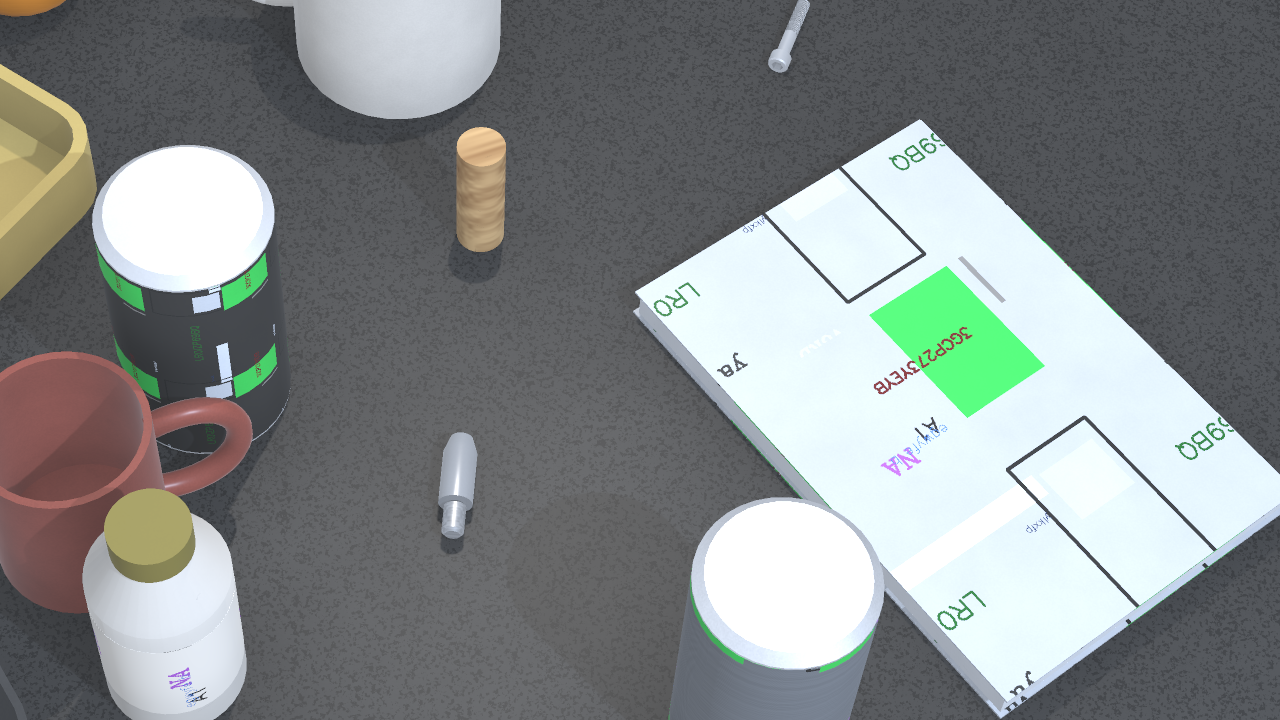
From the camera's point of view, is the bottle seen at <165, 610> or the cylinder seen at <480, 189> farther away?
The cylinder.
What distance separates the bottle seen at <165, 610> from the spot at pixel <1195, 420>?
16.6 inches.
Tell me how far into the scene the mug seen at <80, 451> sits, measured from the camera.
40.3 inches.
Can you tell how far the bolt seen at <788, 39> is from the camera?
45.9 inches.
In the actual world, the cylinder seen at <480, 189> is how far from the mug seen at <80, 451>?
7.5 inches.
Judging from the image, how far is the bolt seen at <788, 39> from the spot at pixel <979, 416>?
8.3 inches.
